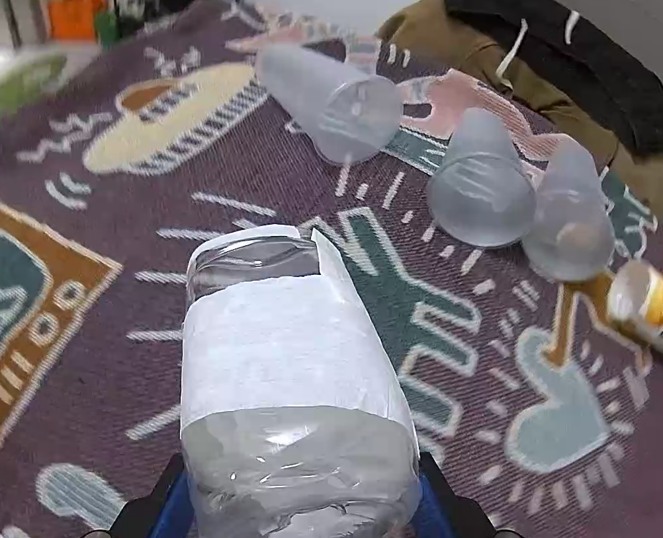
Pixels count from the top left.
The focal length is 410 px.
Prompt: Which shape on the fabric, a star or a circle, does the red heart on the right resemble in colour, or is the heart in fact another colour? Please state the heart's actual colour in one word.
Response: Blue

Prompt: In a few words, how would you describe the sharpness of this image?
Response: Somewhat soft and slightly blurred

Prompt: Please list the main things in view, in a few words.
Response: Clear bottle, plastic cups, patterned fabric, dark clothing, gripper

Prompt: Would the dark jacket @ (558, 55) be more than 20 cm from the camera in this shot? True or false?
Response: true

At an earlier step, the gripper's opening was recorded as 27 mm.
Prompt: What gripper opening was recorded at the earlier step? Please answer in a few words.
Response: 27 mm

Prompt: Identify whichever of the patterned blanket @ (42, 332) and the surface at (157, 253) lies farther from the camera.
Response: the surface at (157, 253)

Prompt: Which sits in front relative to the camera, the surface at (465, 57) or the surface at (63, 188)?
Response: the surface at (63, 188)

